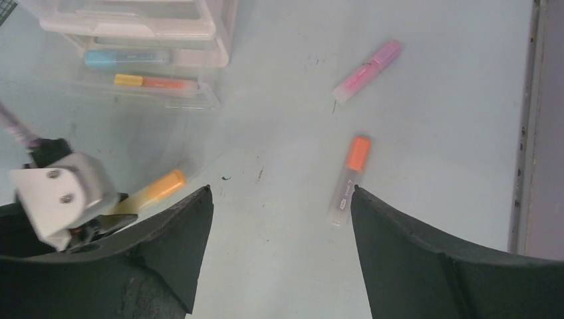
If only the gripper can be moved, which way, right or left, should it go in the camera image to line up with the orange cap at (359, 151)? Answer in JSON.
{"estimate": "right"}
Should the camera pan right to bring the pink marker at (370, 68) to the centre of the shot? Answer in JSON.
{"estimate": "yes"}
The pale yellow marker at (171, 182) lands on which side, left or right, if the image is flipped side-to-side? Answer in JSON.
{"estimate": "right"}
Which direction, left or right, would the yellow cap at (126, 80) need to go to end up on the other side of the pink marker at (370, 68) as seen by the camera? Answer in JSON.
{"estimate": "right"}
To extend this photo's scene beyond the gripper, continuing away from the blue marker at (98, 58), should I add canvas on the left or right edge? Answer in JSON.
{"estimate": "right"}
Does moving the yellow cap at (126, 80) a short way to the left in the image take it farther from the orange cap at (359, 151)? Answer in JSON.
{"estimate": "yes"}
